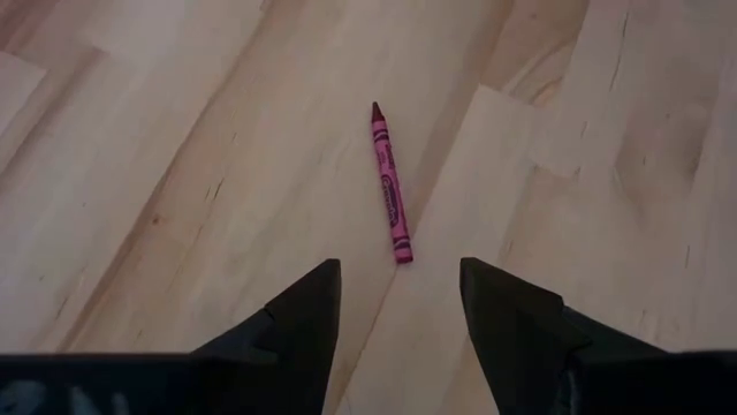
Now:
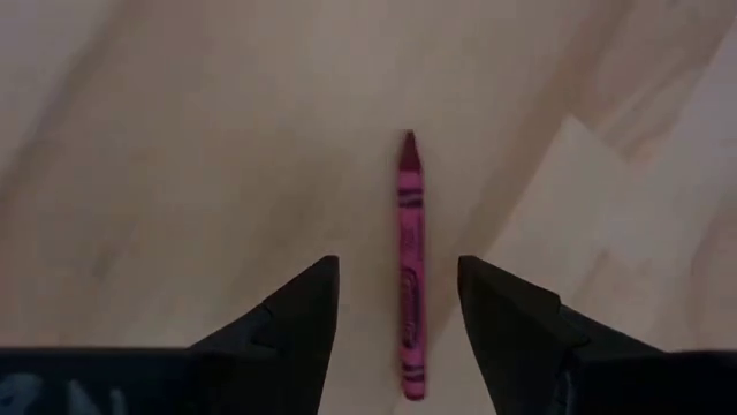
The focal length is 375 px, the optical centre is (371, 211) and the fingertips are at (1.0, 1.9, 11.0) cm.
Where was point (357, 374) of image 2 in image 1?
[363, 248]
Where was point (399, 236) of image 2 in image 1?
[378, 161]
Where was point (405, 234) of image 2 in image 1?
[380, 155]
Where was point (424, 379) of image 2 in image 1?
[410, 247]
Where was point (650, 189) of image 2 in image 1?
[557, 123]
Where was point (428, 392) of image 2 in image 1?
[416, 257]
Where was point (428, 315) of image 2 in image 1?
[404, 202]
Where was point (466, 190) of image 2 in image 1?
[418, 132]
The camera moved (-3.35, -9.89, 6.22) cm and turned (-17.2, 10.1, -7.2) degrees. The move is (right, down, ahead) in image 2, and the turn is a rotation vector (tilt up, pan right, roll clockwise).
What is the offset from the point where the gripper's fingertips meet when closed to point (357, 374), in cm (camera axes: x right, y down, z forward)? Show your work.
Match in image 1: (363, 248)
Lens distortion: small
Corrected for the turn = (363, 248) rotated by (17.2, -10.1, 7.2) degrees = (297, 128)
Parallax in y = 128 - 374 = -246 px
Pixels from centre = 128 - 211 = -83 px
Depth = (focal length * move down - pixels from centre * move ahead) / parallax = (375 * (-9.89) - (-83) * 6.22) / (-246) = (-3708.75 - (-516.26)) / (-246) = -3192.49 / (-246) = 13.0 cm
Right of the camera = (x - centre x) * depth / focal length = (357 - 371) * 13.0 / 375 = -0.5 cm
Down from the camera = (y - centre y) * depth / focal length = (374 - 211) * 13.0 / 375 = 5.7 cm
Offset = (right, down, depth) - fingertips = (-0.5, 5.7, 13.0) - (1.0, 1.9, 11.0) = (-1.5, 3.8, 2.0) cm
If I closed now, would that point be between the fingertips? no
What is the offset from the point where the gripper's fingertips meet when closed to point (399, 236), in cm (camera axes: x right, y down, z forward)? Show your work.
Match in image 1: (378, 161)
Lens distortion: small
Corrected for the turn = (378, 161) rotated by (17.2, -10.1, 7.2) degrees = (323, 33)
Parallax in y = 33 - 236 = -203 px
Pixels from centre = 33 - 211 = -178 px
Depth = (focal length * move down - pixels from centre * move ahead) / parallax = (375 * (-9.89) - (-178) * 6.22) / (-203) = (-3708.75 - (-1107.16)) / (-203) = -2601.59 / (-203) = 12.8 cm
Right of the camera = (x - centre x) * depth / focal length = (399 - 371) * 12.8 / 375 = 1.0 cm
Down from the camera = (y - centre y) * depth / focal length = (236 - 211) * 12.8 / 375 = 0.9 cm
Offset = (right, down, depth) - fingertips = (1.0, 0.9, 12.8) - (1.0, 1.9, 11.0) = (0.0, -1.0, 1.8) cm
If I closed now, would that point be between the fingertips? no
